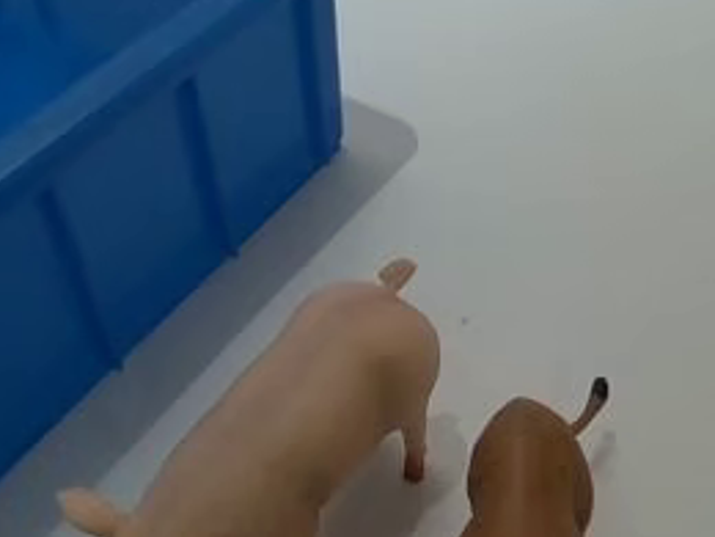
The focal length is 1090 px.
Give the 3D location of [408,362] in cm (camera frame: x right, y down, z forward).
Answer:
(1.0, 1.9, 21.4)

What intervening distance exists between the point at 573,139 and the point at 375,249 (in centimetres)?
7.9

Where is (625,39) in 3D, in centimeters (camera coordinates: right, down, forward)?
(9.4, -8.0, 38.1)

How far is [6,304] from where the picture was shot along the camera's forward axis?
0.762 feet

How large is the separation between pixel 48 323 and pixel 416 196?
0.118 meters

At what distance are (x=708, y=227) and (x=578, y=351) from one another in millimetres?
64

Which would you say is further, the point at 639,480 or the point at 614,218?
the point at 614,218

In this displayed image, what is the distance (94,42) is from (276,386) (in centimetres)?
21.1

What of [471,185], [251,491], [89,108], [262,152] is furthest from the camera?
[471,185]

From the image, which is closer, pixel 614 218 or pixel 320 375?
pixel 320 375

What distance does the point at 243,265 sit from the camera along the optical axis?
0.302 metres

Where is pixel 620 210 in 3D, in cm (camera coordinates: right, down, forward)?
(7.7, -1.7, 31.3)

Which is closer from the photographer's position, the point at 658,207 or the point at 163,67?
the point at 163,67

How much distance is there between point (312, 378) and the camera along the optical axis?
7.99 inches

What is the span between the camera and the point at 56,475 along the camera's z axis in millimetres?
252

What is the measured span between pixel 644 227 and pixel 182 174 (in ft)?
0.423

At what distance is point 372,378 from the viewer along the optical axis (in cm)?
20.9

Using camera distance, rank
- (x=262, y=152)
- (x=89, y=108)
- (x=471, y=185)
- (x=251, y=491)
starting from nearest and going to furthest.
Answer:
(x=251, y=491), (x=89, y=108), (x=262, y=152), (x=471, y=185)

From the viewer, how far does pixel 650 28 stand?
0.385 meters

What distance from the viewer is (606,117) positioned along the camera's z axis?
0.347 meters

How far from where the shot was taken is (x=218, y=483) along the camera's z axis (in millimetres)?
188

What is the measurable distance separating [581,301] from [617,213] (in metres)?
0.040

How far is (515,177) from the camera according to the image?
326 mm
